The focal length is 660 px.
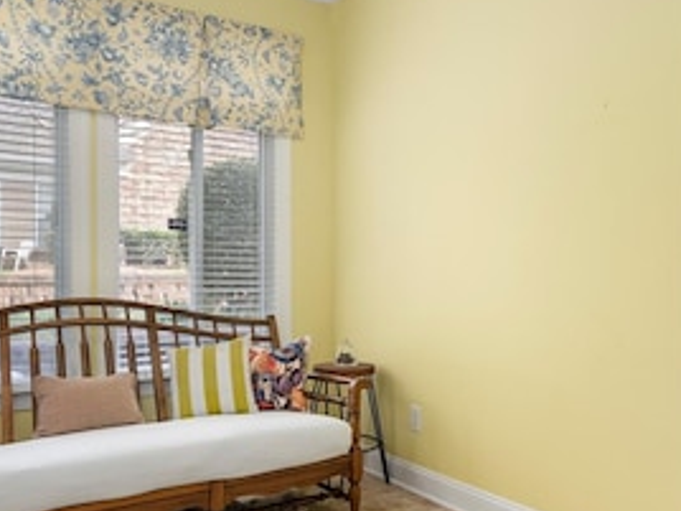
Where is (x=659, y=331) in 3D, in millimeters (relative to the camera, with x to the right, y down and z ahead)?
(1121, 270, 2209)

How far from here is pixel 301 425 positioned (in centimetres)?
284

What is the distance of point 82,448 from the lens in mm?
2453

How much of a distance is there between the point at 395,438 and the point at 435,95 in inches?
72.2

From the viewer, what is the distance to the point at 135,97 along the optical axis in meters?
3.49

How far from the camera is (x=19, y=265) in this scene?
324 cm

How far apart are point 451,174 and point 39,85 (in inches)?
78.3

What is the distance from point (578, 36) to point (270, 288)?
218 centimetres

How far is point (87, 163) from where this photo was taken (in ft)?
11.2

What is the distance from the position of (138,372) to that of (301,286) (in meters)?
1.11

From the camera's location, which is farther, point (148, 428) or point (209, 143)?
point (209, 143)

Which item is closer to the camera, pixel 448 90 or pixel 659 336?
pixel 659 336

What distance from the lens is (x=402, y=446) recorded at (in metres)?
3.50

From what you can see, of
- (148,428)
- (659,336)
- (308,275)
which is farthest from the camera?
(308,275)

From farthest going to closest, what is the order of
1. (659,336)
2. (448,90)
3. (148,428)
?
(448,90) > (148,428) > (659,336)

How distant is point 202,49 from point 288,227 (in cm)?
107

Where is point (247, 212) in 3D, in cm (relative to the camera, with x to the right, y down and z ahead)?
(-52, -24, 390)

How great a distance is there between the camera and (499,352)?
9.59 feet

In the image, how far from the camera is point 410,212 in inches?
138

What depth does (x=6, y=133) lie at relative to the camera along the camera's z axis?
3261 mm

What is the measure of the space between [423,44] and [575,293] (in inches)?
63.0

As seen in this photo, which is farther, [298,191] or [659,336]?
[298,191]

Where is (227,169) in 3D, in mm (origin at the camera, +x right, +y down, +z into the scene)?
(-628, -479, 3847)
